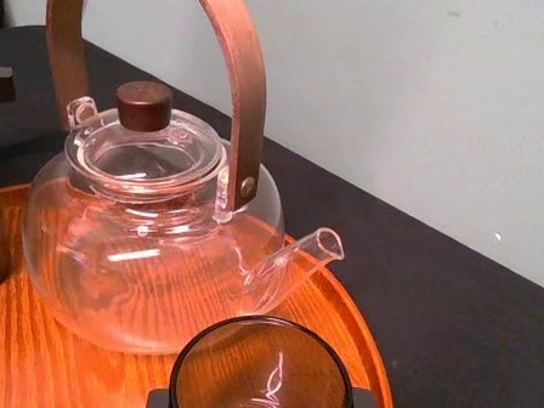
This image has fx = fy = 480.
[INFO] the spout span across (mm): 20
